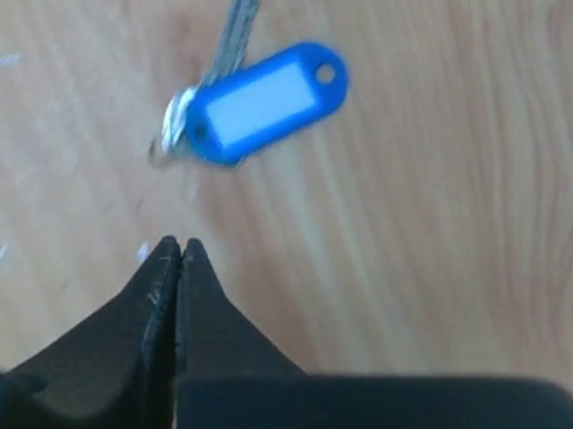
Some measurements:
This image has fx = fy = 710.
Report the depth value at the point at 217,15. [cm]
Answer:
The point at 217,15 has a depth from the camera of 20.1 centimetres.
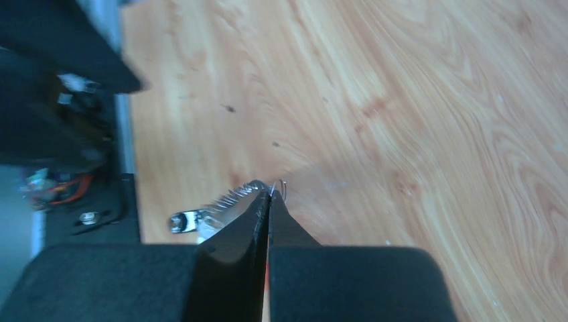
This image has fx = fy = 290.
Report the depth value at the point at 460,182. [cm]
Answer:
The point at 460,182 has a depth from the camera of 26.3 centimetres.
